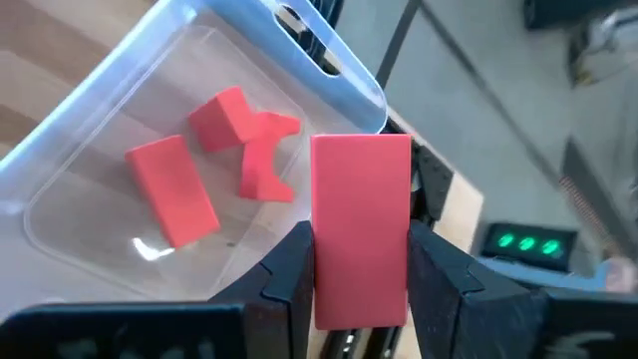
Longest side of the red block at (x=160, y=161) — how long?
Around 0.061 meters
